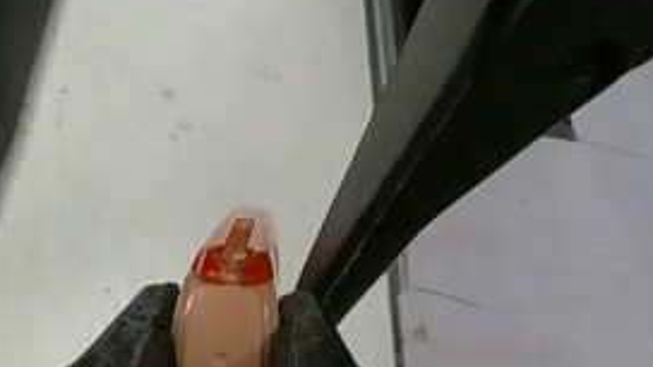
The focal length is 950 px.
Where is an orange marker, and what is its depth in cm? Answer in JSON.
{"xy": [226, 308], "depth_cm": 12.6}
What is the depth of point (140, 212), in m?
0.41
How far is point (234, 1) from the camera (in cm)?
46.0
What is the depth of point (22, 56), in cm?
14.1
